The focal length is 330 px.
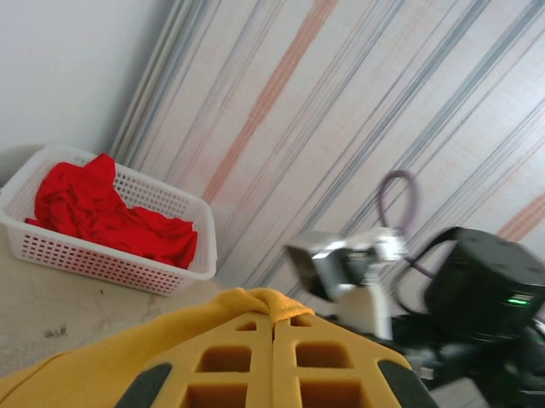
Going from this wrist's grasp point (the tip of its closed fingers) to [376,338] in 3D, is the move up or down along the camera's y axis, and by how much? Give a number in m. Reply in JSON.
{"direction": "down", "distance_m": 0.051}

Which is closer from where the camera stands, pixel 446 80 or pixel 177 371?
pixel 177 371

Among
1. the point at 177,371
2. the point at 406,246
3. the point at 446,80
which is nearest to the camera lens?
the point at 177,371

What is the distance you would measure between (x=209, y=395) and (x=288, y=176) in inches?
26.08

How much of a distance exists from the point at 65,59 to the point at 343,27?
0.53 m

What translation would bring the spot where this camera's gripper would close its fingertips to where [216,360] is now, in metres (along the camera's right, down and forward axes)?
(-0.012, 0.001, -0.021)

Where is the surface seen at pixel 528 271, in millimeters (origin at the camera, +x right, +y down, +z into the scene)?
(167, 45, 211)

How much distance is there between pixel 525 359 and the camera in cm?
23.1

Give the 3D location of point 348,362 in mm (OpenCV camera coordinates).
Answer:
(16, 32, 66)

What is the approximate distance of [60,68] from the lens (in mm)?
630

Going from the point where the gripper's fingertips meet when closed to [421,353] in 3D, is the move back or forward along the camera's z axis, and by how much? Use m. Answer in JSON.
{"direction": "forward", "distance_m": 0.127}

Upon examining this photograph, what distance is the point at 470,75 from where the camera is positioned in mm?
565

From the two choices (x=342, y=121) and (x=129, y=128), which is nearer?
(x=342, y=121)

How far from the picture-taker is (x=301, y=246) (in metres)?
0.22

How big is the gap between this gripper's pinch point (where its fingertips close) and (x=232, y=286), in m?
0.75

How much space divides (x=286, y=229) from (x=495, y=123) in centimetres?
44.0

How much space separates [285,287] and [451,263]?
577 mm

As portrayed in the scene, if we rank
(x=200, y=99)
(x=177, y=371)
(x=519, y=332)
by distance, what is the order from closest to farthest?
(x=177, y=371) < (x=519, y=332) < (x=200, y=99)

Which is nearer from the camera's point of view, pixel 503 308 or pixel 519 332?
pixel 503 308

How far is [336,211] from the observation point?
0.70 m

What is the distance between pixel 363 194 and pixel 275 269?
0.870ft

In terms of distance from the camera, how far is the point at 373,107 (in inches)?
24.74

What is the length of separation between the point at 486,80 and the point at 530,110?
0.09 m

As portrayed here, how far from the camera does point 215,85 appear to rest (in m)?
0.72

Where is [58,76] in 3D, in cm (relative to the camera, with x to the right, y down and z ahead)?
(-40.8, -24.4, 63.6)

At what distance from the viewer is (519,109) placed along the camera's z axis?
1.812 ft

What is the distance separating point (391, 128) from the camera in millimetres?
627
